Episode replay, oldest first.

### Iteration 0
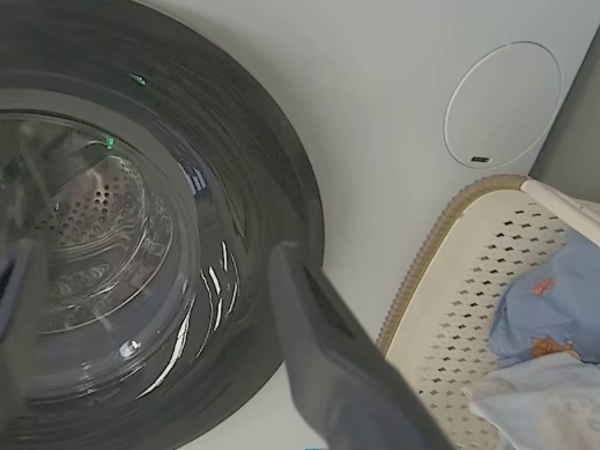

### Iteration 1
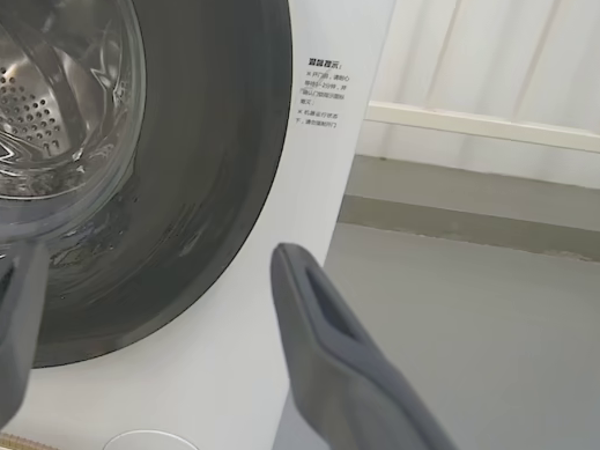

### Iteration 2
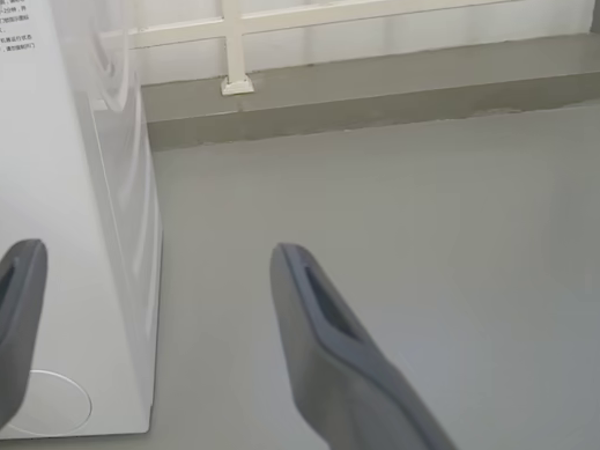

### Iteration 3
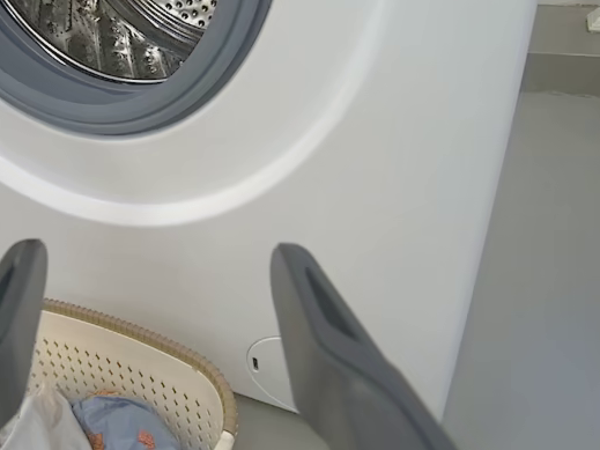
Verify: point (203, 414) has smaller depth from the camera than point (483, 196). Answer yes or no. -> No.
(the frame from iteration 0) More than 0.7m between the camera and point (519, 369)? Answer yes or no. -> No.
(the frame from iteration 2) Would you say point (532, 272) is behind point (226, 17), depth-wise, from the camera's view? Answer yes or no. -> No.
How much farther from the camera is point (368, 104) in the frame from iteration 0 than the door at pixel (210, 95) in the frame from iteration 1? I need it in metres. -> 0.11m.
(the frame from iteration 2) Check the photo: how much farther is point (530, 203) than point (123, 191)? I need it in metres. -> 0.47m.
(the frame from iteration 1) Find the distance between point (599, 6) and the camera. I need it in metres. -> 1.27m.
